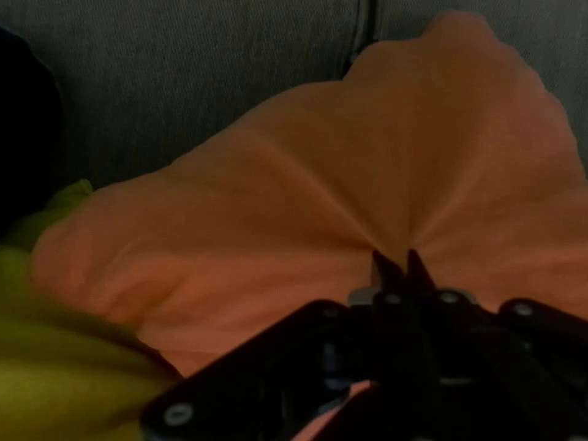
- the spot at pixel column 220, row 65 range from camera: 427 mm.
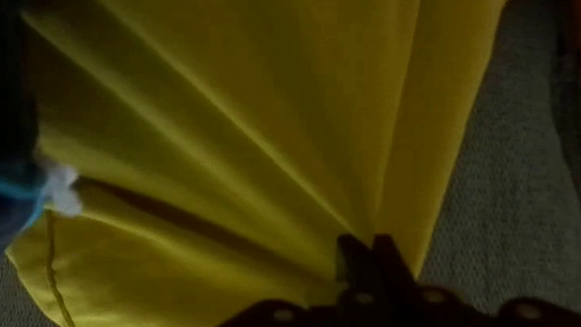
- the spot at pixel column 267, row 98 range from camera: 176 mm.
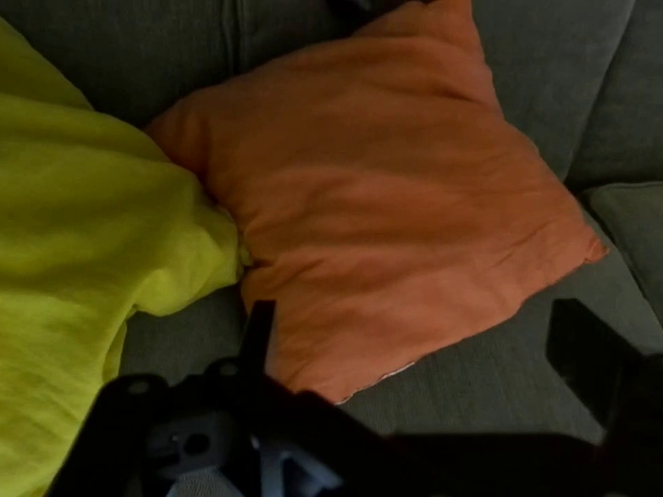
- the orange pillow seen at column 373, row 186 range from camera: 479 mm.
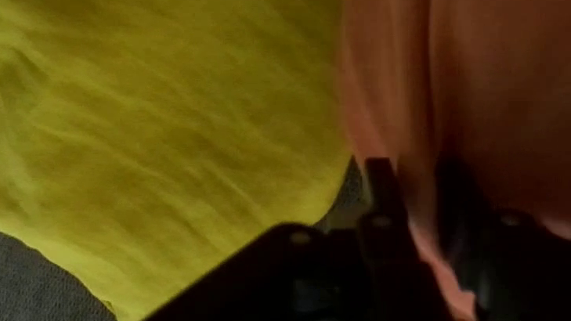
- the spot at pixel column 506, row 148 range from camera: 159 mm.
